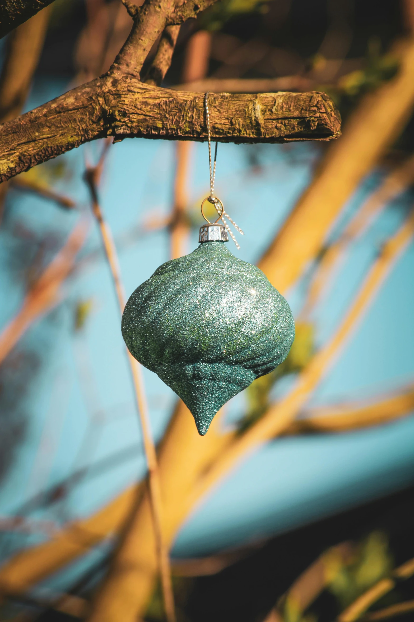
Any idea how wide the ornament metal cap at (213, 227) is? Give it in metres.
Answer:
0.011 m.
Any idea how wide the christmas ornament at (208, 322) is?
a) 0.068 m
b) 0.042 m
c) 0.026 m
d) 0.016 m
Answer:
a
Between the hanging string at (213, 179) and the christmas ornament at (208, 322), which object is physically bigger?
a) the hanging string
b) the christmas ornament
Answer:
b
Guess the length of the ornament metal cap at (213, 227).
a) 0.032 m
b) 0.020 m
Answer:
b
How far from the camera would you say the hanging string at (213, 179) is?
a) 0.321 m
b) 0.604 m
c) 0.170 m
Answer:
a
